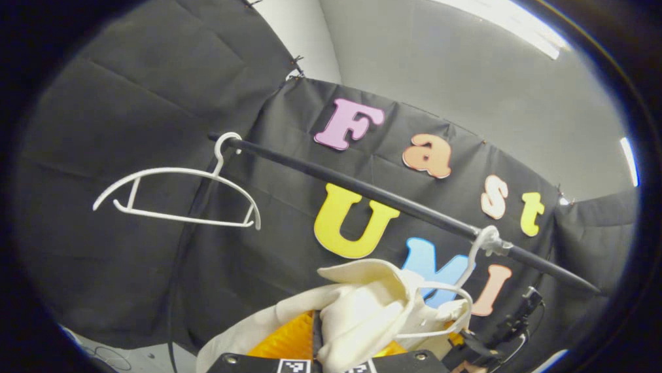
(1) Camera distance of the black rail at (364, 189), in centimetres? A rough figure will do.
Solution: Approximately 31 cm.
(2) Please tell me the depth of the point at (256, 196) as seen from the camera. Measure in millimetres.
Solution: It's roughly 926 mm from the lens.
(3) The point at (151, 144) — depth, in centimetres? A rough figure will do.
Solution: Its depth is about 59 cm.
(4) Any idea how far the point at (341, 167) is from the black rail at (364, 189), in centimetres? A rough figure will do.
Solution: Looks like 63 cm.
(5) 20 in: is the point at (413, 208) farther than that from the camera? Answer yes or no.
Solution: no
